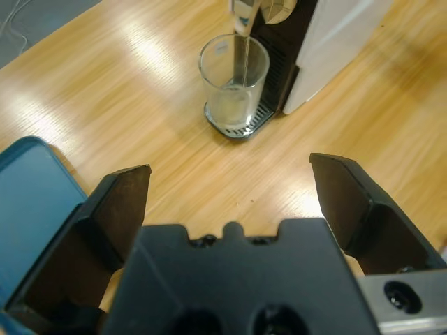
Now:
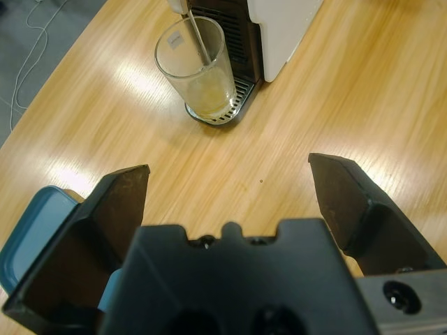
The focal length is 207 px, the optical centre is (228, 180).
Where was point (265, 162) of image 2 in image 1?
[261, 184]
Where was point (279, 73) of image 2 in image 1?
[296, 109]
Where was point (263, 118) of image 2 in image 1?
[271, 144]
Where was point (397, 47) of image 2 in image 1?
[398, 123]
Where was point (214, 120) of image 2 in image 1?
[227, 130]
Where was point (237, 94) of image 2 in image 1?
[256, 115]
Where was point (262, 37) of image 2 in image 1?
[297, 78]
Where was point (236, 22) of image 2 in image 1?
[282, 58]
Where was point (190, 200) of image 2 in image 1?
[181, 197]
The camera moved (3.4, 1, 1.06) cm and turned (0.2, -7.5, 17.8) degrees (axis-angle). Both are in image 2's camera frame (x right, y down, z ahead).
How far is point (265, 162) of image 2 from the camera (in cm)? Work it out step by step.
Same point in image 1: (261, 184)
Lens distortion: small
With the camera's turn undone = (261, 184) rotated by (-0.2, 7.5, -17.8) degrees = (289, 170)
Disparity in x = 289 - 265 = 24 px
Pixels from centre = 289 - 228 = 61 px
Depth = (focal length * move right - pixels from centre * move ahead) / disparity = (207 * 3.4 - 61 * 1.06) / 24 = (703.8 - 64.66) / 24 = 639.14 / 24 = 26.6 cm
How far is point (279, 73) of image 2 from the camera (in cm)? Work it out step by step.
Same point in image 1: (296, 109)
Lens distortion: small
With the camera's turn undone = (296, 109) rotated by (-0.2, 7.5, -17.8) degrees = (300, 84)
Disparity in x = 300 - 279 = 21 px
Pixels from centre = 300 - 228 = 72 px
Depth = (focal length * move right - pixels from centre * move ahead) / disparity = (207 * 3.4 - 72 * 1.06) / 21 = (703.8 - 76.32) / 21 = 627.48 / 21 = 29.9 cm
